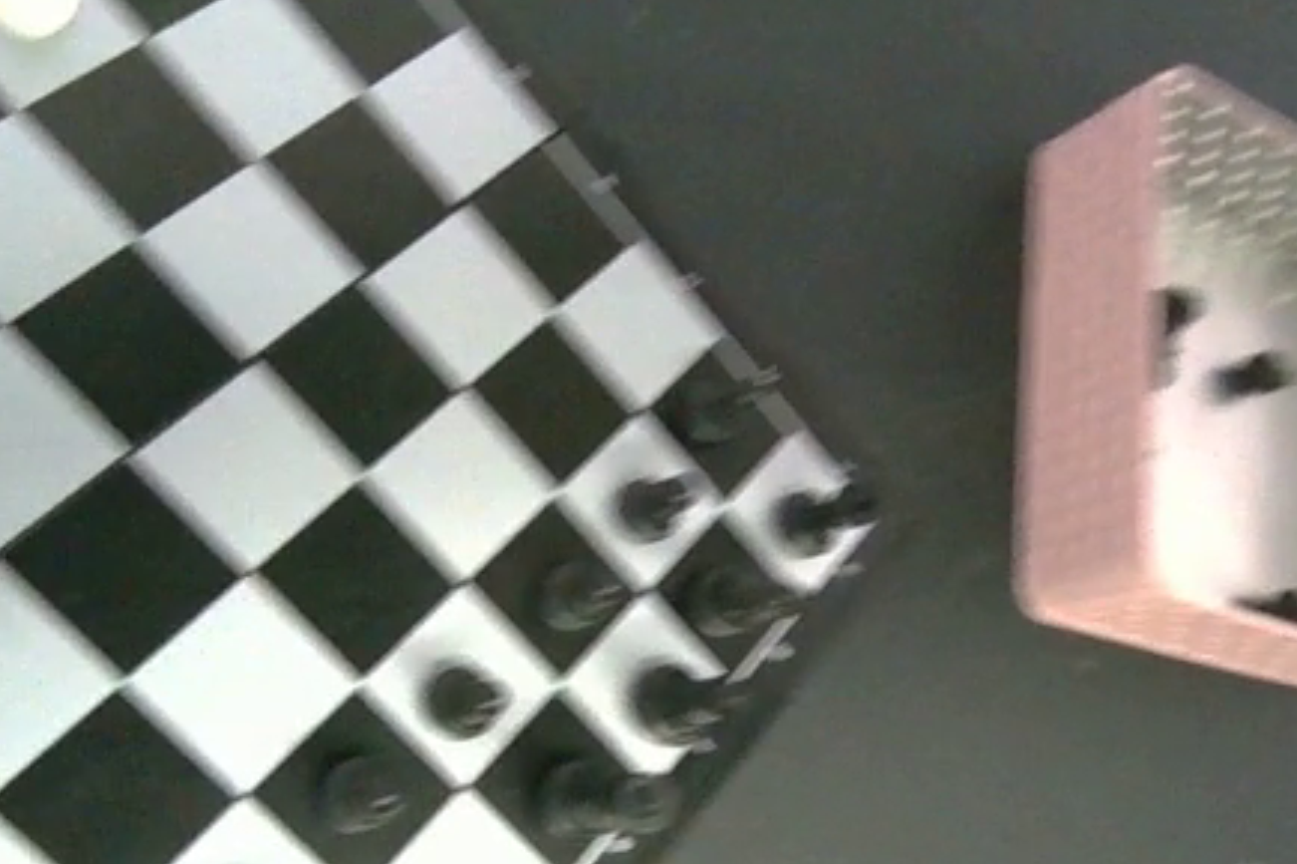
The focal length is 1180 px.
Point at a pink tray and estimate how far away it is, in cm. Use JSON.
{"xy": [1247, 429], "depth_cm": 42.8}
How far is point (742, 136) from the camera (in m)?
0.335
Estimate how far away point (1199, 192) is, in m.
0.422
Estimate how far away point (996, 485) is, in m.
0.363
